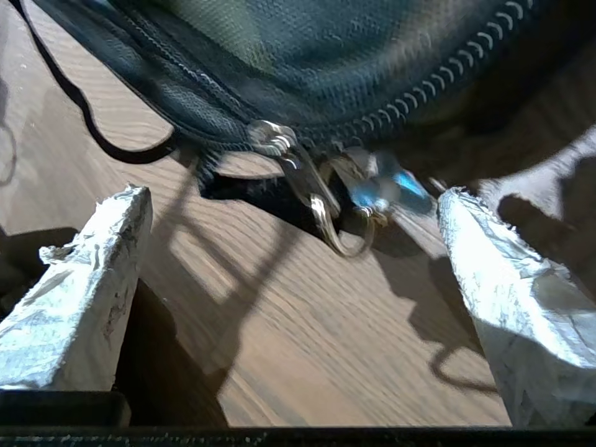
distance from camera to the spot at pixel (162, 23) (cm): 10.1
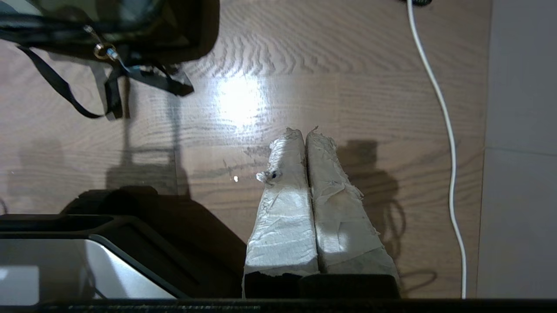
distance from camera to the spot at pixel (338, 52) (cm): 52.5
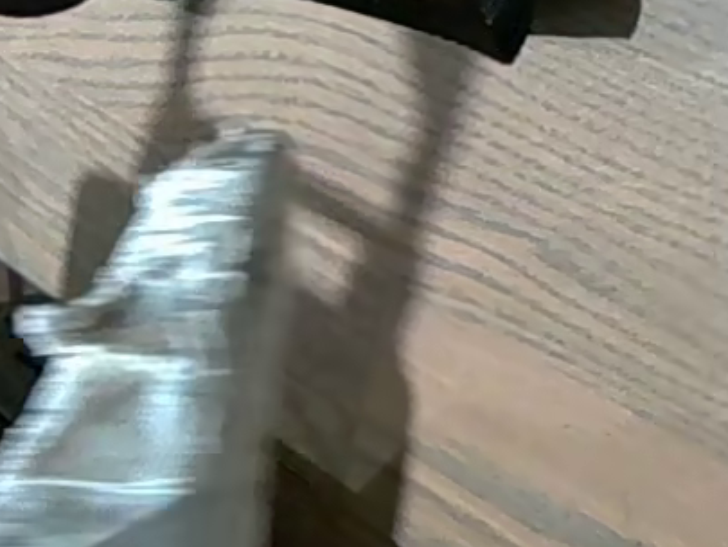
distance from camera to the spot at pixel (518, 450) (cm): 37.2
